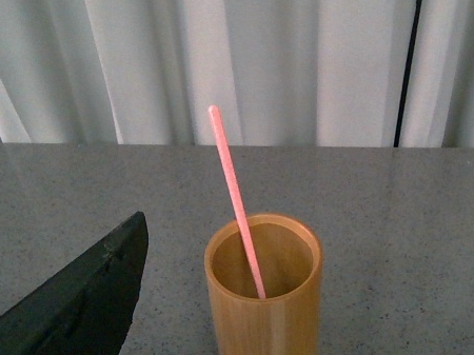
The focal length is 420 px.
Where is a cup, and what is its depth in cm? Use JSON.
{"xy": [268, 336], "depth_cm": 27.1}
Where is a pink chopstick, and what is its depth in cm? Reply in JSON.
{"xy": [216, 119], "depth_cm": 30.6}
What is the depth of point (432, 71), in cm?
58.6
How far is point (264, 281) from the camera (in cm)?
34.0
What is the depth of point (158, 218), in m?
0.51
